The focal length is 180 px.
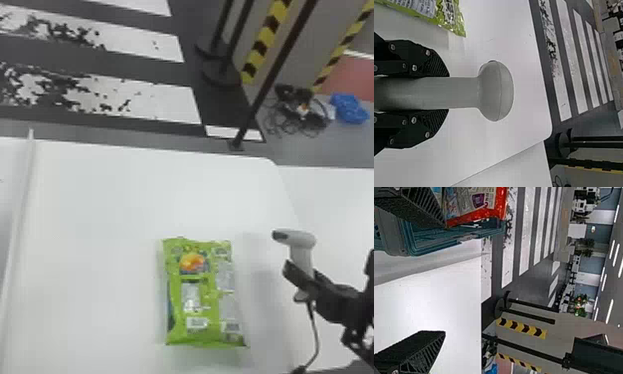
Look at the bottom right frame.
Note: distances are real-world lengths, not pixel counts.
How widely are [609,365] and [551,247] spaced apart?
4712 mm

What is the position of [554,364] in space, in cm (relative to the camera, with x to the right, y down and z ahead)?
(82.9, 123.9, 255.2)

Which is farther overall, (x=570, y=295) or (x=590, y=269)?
(x=590, y=269)

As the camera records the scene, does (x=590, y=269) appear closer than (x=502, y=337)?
No

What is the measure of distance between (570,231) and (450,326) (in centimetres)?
847.4

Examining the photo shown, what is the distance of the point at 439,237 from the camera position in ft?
1.138

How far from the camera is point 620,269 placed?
7.535 meters

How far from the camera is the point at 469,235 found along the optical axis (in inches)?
14.76

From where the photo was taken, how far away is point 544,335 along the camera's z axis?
248.7 centimetres

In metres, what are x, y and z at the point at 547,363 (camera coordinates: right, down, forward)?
(0.732, 1.247, 2.604)

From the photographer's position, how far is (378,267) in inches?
14.76

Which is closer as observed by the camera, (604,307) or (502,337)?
(502,337)

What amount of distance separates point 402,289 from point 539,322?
2.583 m

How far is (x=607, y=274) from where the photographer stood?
10.595 meters

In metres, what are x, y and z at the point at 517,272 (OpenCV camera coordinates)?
(0.367, -0.147, 3.320)

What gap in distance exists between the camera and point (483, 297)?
92.11 inches

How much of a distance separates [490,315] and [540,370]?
3.748 feet

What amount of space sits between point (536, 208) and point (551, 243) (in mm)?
2288

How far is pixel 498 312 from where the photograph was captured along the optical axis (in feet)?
9.175

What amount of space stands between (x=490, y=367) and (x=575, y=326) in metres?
1.499

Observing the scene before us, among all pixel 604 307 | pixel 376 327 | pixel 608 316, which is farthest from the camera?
pixel 604 307

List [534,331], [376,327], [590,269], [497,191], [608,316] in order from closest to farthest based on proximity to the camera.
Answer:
[497,191], [376,327], [534,331], [608,316], [590,269]

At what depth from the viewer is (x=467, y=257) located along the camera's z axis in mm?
582
